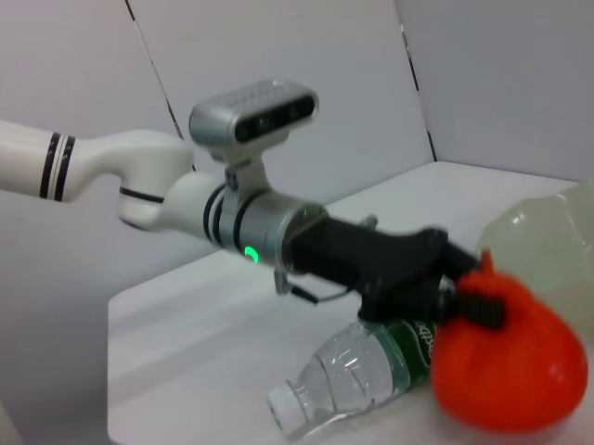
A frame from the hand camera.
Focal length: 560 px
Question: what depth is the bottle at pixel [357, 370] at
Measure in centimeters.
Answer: 39.7 cm.

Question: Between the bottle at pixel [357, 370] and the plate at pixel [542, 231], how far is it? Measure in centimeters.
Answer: 24.5 cm.

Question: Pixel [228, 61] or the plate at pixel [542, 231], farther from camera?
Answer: Pixel [228, 61].

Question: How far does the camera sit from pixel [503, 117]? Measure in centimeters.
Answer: 77.7 cm.

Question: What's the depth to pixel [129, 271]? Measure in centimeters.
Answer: 86.6 cm.

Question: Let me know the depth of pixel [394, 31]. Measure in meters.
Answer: 0.910 m.

